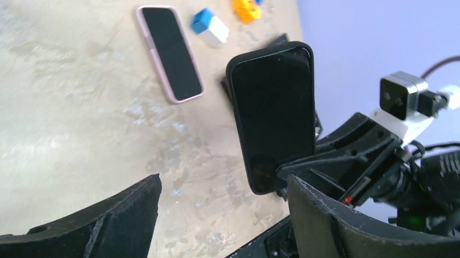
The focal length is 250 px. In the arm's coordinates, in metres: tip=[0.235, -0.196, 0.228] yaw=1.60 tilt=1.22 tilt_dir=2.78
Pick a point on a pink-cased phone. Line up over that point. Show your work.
Pink-cased phone: at (169, 52)
Where the gripper would land: (94, 184)
Gap right in the picture: about 0.080 m
Gap up in the picture: about 0.206 m
Picture right, in the arm's axes = (cos(yaw), sin(yaw)) = (cos(1.60), sin(1.60)) = (-0.029, 1.000)
Picture up, in the arm's axes = (-sin(yaw), cos(yaw)) = (-1.000, -0.029)
Move = gap right * picture right + gap up * picture up = 0.080 * (-0.029, 1.000) + 0.206 * (-1.000, -0.029) = (-0.208, 0.074) m
Goal = tip + move = (0.235, -0.196) + (-0.208, 0.074) = (0.027, -0.122) m
Distance to move = sqrt((-0.208)^2 + 0.074^2) = 0.221 m
Lined up before moving (within 0.02 m)? 0.221 >= 0.02, so no
